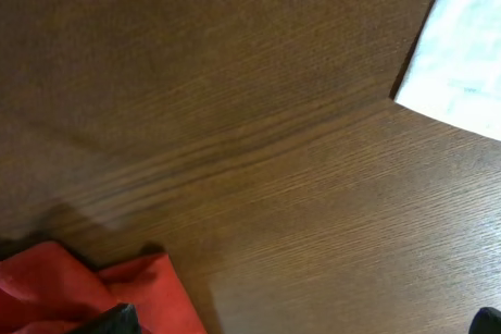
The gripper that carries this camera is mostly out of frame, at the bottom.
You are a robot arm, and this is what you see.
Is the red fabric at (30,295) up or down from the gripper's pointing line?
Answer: Down.
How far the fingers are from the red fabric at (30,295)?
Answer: 0.280 metres.
